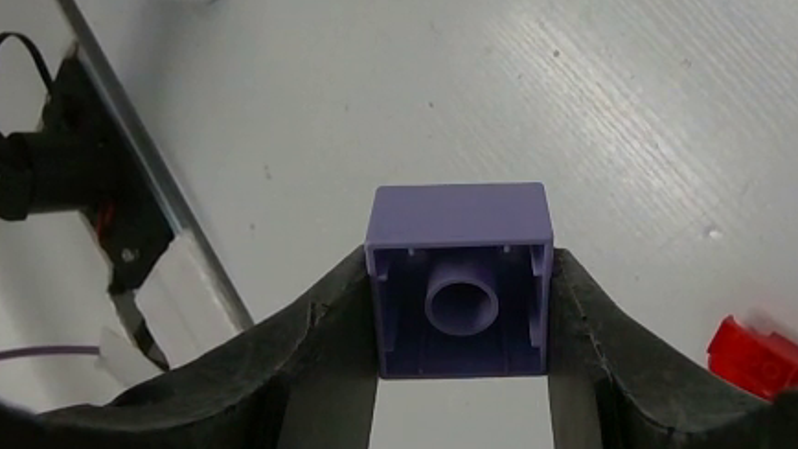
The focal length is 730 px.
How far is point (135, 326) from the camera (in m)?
0.569
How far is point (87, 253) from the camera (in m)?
0.617
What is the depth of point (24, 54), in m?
0.648
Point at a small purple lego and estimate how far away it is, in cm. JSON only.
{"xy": [458, 254], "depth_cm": 12.8}
